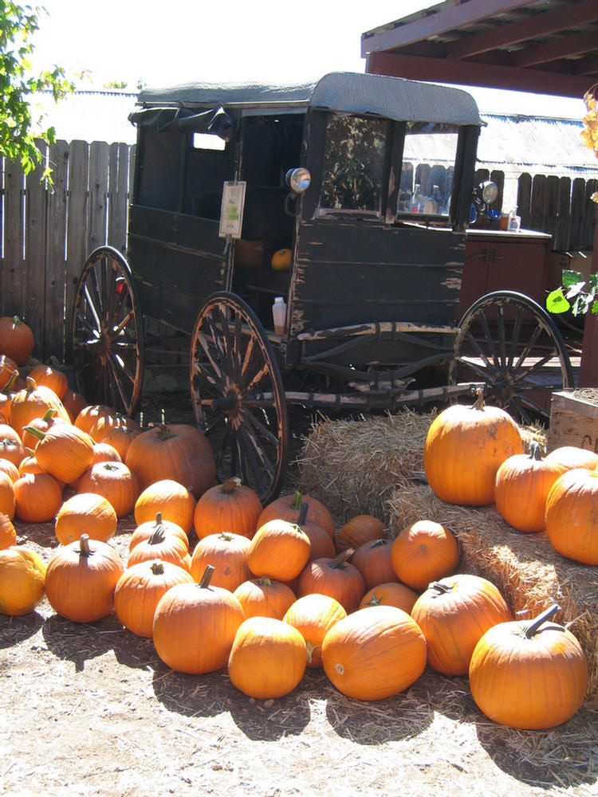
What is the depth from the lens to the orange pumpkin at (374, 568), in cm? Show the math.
Edges: (369, 541), (383, 584)
True size parallel to the image plane ≈ 22.8 cm
Apparent size = √((383 - 369)² + (584 - 541)²) = 45 px
Focal length ≈ 800 px
Depth = focal length × true size / apparent size = 800 × 22.8 / 45 = 405.3 cm
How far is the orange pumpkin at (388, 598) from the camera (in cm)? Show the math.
Edges: (365, 594), (416, 600)
True size parallel to the image plane ≈ 24.2 cm
Apparent size = √((416 - 365)² + (600 - 594)²) = 51 px
Depth = focal length × true size / apparent size = 800 × 24.2 / 51 = 379.6 cm
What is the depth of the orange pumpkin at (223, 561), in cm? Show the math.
Edges: (190, 570), (248, 571)
True size parallel to the image plane ≈ 28.9 cm
Apparent size = √((248 - 190)² + (571 - 570)²) = 58 px
Depth = focal length × true size / apparent size = 800 × 28.9 / 58 = 398.6 cm
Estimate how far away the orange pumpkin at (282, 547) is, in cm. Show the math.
Edges: (247, 551), (310, 551)
True size parallel to the image plane ≈ 30.1 cm
Apparent size = 310 - 247 = 63 px
Depth = focal length × true size / apparent size = 800 × 30.1 / 63 = 382.2 cm
